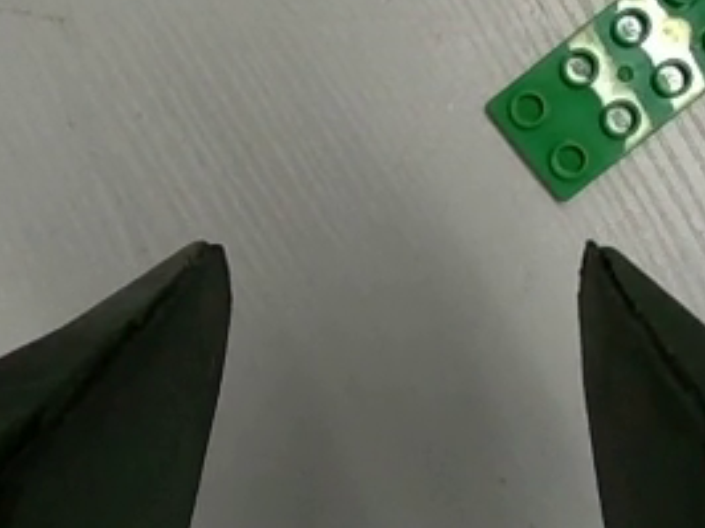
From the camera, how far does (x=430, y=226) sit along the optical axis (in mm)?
267

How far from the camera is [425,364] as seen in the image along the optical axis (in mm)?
271

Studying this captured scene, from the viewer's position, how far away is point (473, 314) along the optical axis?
0.878 feet

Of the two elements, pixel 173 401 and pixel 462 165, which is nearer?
pixel 173 401

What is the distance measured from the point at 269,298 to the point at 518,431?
73 mm

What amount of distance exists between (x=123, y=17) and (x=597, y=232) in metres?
0.136

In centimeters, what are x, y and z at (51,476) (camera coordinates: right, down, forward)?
(-2.4, 1.7, 8.8)

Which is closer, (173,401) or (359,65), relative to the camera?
(173,401)

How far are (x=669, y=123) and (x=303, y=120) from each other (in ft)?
0.308

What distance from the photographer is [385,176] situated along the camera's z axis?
0.878ft

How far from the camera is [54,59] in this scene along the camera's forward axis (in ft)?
0.914

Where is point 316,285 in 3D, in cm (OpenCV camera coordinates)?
(-0.9, 0.5, 27.3)

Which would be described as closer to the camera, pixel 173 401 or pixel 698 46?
pixel 173 401

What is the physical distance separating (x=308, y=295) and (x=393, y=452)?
0.046m

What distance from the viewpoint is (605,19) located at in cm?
24.7

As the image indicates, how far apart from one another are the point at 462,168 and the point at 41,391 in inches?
7.15

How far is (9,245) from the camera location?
0.285 metres

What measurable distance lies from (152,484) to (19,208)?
183 mm

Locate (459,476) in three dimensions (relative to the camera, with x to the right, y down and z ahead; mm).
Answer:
(28, 54, 272)

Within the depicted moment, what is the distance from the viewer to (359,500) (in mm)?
276

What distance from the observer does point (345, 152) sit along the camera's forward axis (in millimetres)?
269

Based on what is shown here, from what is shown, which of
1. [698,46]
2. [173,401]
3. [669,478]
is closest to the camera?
[669,478]

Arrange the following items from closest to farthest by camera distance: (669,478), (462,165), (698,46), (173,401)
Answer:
(669,478) → (173,401) → (698,46) → (462,165)
